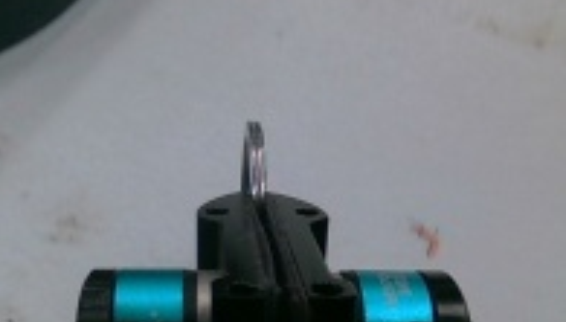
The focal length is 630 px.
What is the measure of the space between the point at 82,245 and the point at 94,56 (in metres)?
0.08

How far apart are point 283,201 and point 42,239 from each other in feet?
0.30

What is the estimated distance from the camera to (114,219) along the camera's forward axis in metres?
0.19

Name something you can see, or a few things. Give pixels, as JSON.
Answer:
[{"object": "metal key ring", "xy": [253, 161]}]

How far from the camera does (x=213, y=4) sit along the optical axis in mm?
245

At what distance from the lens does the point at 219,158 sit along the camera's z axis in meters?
0.20

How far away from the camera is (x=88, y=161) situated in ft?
0.66

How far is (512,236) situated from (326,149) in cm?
6.0

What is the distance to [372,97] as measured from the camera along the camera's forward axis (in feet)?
0.72

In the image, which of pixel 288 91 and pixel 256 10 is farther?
pixel 256 10

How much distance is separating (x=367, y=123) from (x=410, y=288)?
0.422 ft

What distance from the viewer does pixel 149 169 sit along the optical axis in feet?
0.66

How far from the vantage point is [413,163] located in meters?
0.20

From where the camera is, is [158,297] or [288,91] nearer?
[158,297]

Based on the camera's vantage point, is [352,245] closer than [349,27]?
Yes

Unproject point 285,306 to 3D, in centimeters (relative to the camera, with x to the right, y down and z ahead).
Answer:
(0.0, 1.9, 8.4)

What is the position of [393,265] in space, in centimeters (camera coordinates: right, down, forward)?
(3.1, 3.0, 18.4)

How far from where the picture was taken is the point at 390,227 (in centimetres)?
19.1
